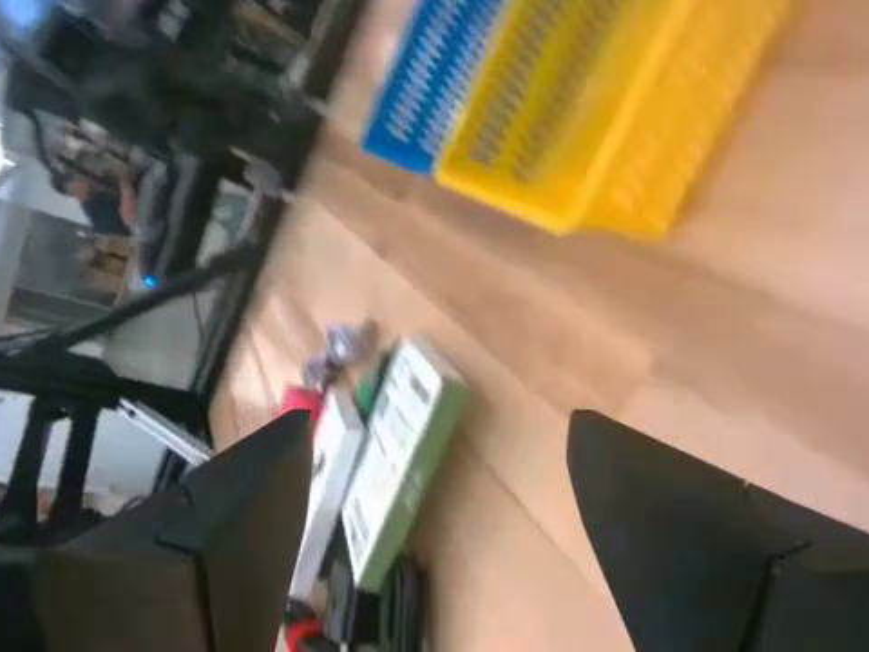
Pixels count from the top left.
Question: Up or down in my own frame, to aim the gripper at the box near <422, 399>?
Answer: down

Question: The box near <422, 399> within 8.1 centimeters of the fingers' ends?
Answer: no

